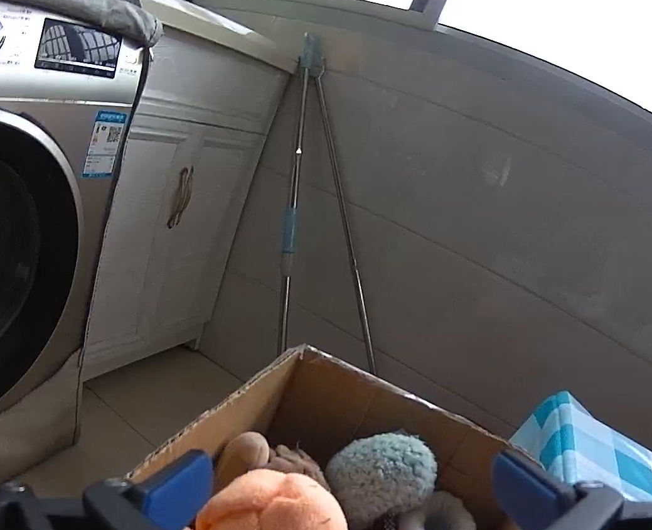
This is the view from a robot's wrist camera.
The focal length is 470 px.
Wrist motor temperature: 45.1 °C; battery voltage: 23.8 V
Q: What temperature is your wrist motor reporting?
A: 45.1 °C
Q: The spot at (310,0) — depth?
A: 1.082 meters
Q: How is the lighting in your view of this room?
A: Dim, with a bright window at the top right
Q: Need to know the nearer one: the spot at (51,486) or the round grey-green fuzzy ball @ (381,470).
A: the round grey-green fuzzy ball @ (381,470)
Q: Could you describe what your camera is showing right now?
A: I'm looking over an open cardboard box holding several soft, plush-looking items, including an orange one and a fuzzy grey-green one. Behind it are a front-loading washing machine, a pale cabinet with double doors, and two metal poles leaning against a grey wall. A blue-and-white checked item is at the lower right, and my two blue-padded gripper fingers show at the bottom.
